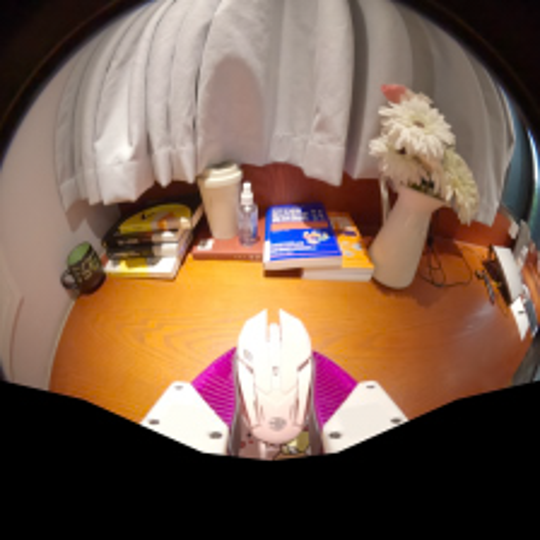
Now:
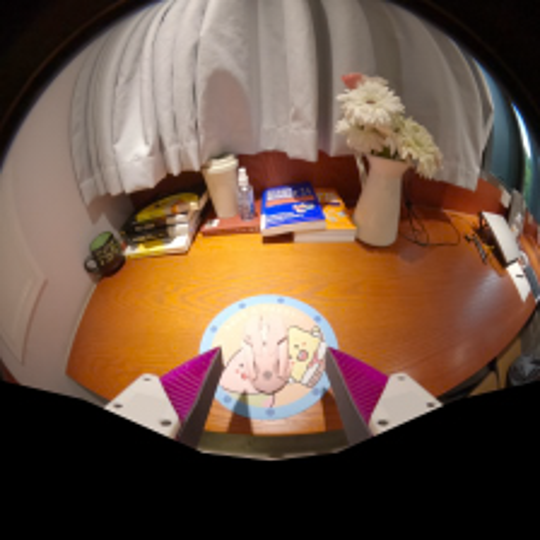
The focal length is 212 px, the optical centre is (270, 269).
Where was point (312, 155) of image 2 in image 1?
[336, 177]
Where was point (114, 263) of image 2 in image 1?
[93, 280]
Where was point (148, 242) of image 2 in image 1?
[131, 259]
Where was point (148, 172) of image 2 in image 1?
[129, 180]
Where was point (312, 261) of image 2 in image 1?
[322, 305]
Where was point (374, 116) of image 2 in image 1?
[426, 145]
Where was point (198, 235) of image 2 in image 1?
[189, 256]
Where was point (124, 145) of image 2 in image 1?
[105, 144]
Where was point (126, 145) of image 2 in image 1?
[108, 144]
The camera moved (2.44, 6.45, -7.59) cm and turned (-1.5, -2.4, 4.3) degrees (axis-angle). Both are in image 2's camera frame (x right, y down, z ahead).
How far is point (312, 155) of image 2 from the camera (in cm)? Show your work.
Same point in image 1: (336, 177)
Lens distortion: too large to triangulate
Depth by eye: about 37.6 cm
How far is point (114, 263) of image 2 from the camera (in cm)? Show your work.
Same point in image 1: (93, 280)
Lens distortion: too large to triangulate
Depth by eye: about 44.9 cm
